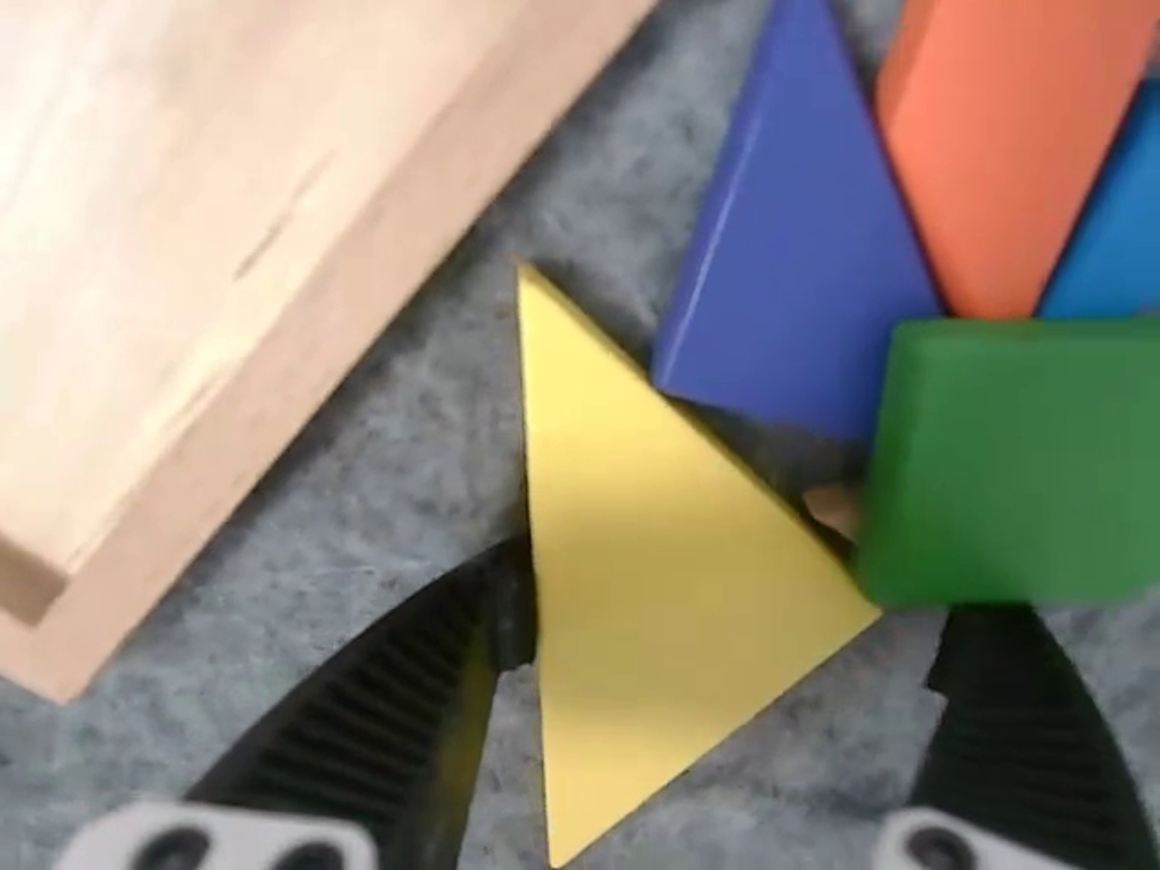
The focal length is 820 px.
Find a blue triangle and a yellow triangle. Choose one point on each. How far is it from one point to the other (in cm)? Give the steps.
Blue triangle: pixel (803, 270), depth ≈ 9.4 cm
Yellow triangle: pixel (691, 597), depth ≈ 11.2 cm
Offset across the image ≈ 4.3 cm
Depth offset = 11.2 - 9.4 = 1.8 cm
Straight-line distance = √(offset across the image² + depth offset²) = √(4.3² + 1.8²) = 4.7 cm
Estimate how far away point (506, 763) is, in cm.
13.4
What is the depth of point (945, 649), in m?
0.104
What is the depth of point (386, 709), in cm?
8.9
